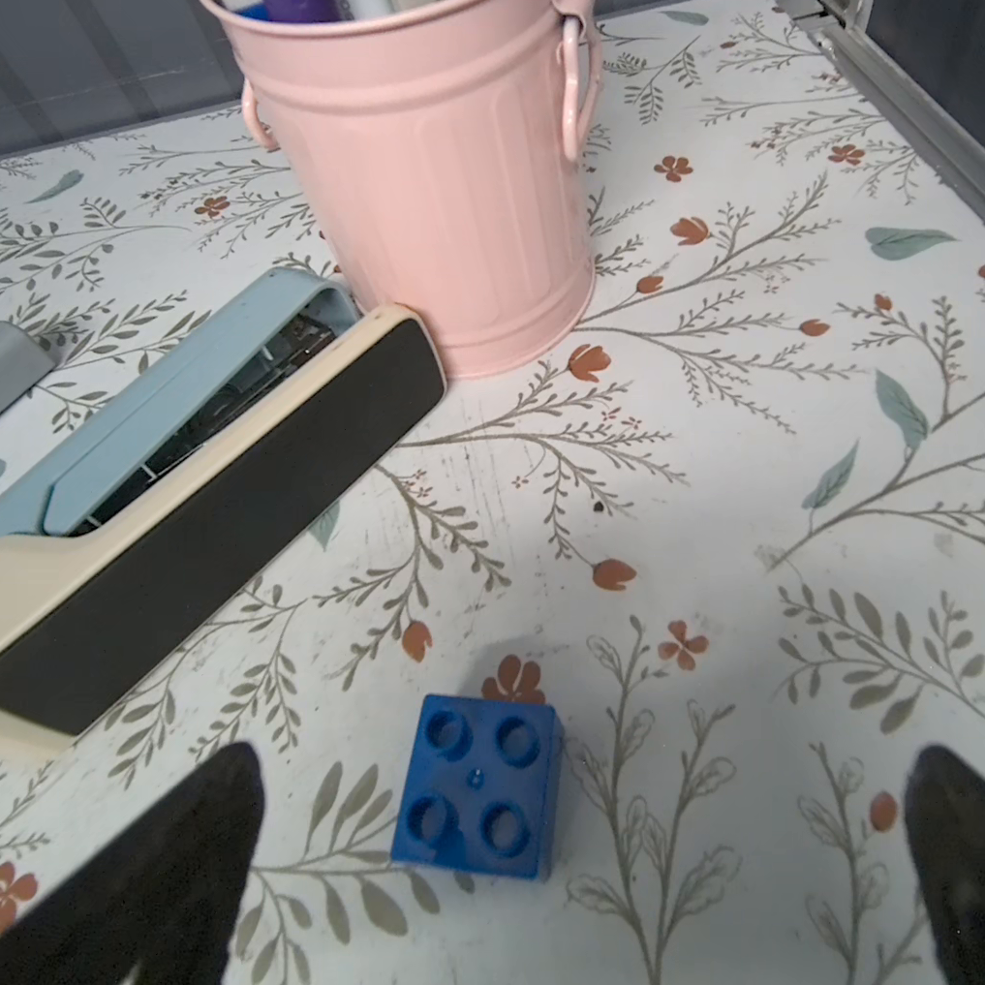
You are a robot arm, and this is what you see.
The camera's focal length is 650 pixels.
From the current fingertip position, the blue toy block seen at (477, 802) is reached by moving twenty-four millimetres left, forty-three millimetres down and twenty-six millimetres forward.
